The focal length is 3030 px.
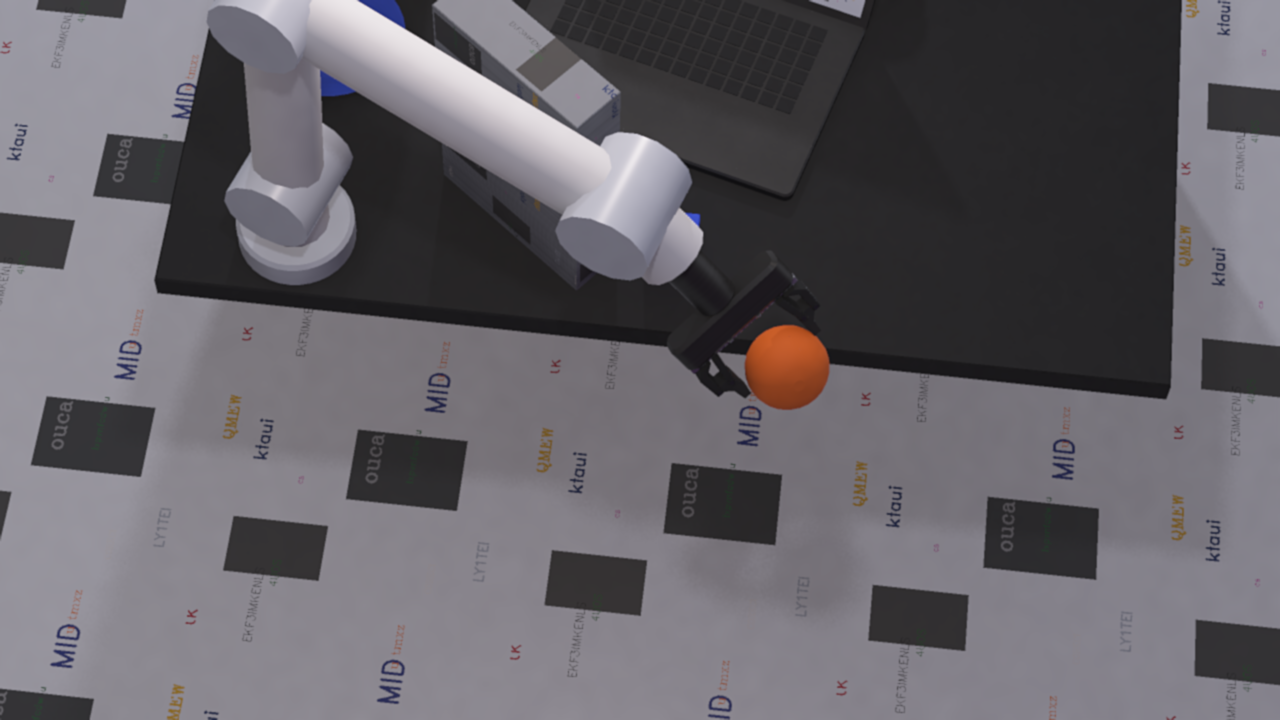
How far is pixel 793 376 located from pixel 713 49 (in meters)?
0.488

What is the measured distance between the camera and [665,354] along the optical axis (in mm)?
3777

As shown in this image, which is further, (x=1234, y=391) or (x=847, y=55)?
(x=1234, y=391)

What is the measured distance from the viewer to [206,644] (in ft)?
11.738

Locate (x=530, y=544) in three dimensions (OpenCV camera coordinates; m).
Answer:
(-0.132, 0.222, 3.648)

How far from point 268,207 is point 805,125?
561mm

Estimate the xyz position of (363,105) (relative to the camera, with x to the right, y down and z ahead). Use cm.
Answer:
(-28.0, -25.8, 306.8)

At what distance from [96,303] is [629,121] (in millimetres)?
1018

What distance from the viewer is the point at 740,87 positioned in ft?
10.078

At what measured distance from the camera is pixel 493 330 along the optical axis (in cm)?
378.9

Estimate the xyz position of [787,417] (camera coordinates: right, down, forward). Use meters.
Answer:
(0.182, 0.071, 3.738)

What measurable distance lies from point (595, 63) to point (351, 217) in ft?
1.021

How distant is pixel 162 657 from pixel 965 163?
3.835 feet

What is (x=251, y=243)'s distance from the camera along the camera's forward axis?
9.669ft

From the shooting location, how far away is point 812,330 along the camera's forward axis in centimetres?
275.9

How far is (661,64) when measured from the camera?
10.117 ft

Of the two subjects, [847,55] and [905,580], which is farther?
[905,580]

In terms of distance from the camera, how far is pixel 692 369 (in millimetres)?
2739

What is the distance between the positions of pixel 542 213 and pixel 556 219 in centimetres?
2.2

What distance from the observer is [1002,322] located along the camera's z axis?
2961 mm

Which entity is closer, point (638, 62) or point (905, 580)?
point (638, 62)
